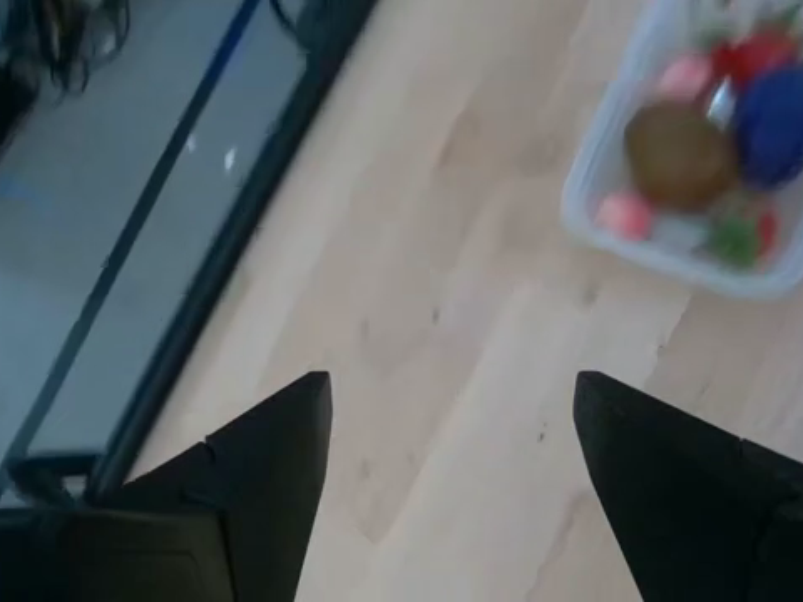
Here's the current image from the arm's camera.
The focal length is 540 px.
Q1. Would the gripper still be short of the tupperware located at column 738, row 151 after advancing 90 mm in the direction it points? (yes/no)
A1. yes

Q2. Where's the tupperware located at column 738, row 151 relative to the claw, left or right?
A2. right

